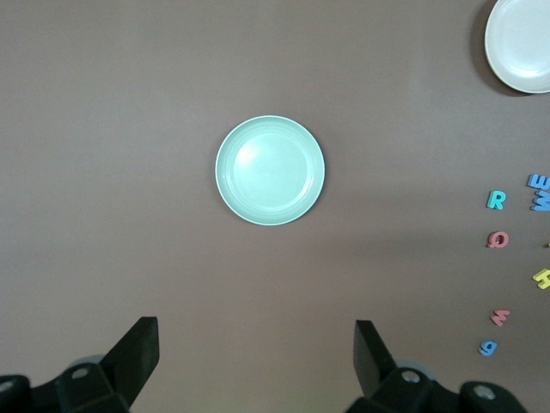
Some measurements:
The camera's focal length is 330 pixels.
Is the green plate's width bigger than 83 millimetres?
Yep

